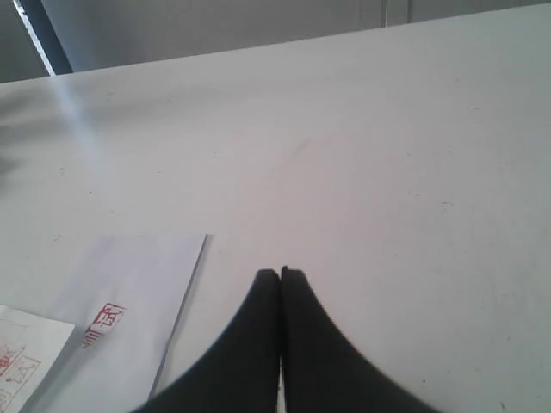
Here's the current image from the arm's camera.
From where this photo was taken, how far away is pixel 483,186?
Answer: ~36.1 cm
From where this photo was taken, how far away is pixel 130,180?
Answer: ~44.0 cm
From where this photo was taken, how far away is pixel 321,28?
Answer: ~99.0 cm
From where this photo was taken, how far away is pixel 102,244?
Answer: ~36.3 cm
